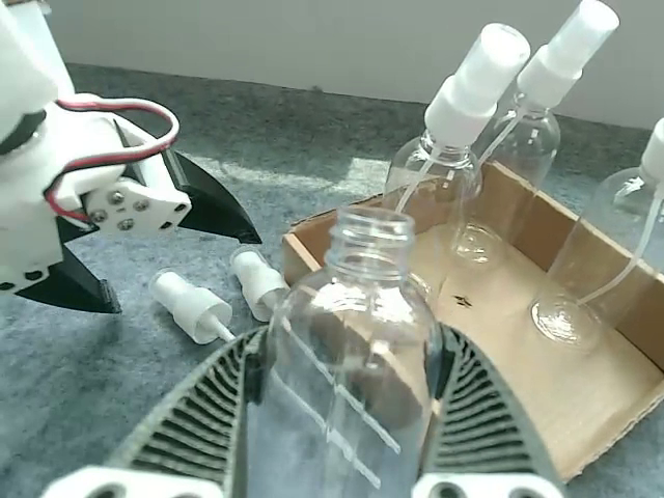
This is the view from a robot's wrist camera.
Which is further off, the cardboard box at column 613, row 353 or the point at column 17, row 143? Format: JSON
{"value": "cardboard box at column 613, row 353"}
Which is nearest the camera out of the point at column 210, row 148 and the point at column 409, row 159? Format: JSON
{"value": "point at column 409, row 159"}
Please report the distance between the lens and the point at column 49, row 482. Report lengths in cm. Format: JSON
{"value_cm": 17.8}
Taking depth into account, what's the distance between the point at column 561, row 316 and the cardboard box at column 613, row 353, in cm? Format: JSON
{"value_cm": 3.5}
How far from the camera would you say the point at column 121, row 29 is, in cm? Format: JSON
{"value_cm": 40.3}
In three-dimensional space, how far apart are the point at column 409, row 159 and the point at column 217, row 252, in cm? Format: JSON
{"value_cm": 13.2}
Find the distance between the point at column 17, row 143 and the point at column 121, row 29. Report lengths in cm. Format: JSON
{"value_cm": 32.3}
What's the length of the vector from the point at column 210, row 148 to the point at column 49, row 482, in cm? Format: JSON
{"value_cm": 23.6}
